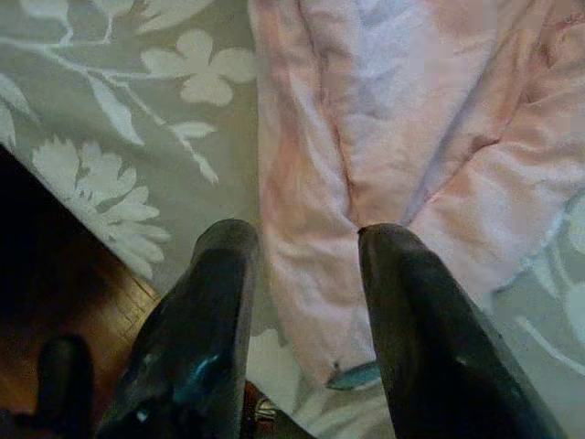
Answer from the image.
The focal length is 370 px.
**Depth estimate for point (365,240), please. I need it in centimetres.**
Roughly 10.4 centimetres.

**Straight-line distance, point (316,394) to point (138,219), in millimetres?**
Roughly 134 millimetres.

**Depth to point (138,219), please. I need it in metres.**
Roughly 0.203 metres.

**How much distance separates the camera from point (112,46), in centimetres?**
Roughly 19.6 centimetres.

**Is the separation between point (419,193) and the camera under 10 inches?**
Yes.

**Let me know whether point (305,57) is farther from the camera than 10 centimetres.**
Yes.

